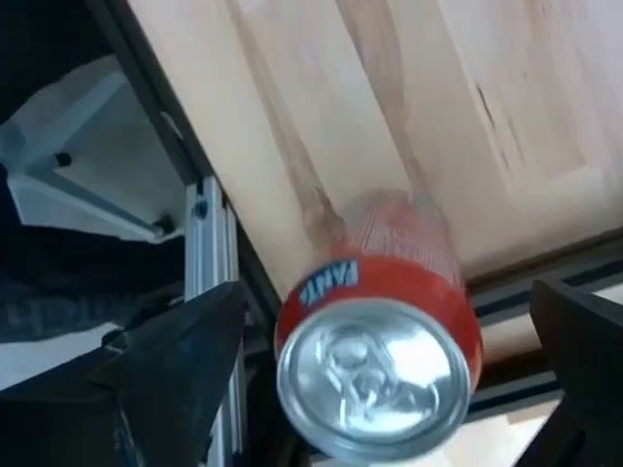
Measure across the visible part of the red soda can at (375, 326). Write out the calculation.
Real size ≈ 6.0 cm
Opposite edges: (276, 331), (477, 322)
Apparent size = √((477 − 276)² + (331 − 322)²) = 201 px
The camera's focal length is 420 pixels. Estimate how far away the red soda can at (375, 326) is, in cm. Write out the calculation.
Depth = focal length × real size / apparent size = 420 × 6.0 / 201 = 12.5 cm
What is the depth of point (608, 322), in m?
0.080
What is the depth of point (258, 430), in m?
0.180
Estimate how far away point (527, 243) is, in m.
0.223
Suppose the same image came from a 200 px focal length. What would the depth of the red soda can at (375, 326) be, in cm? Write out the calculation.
Depth = focal length × real size / apparent size = 200 × 6.0 / 201 = 6.0 cm
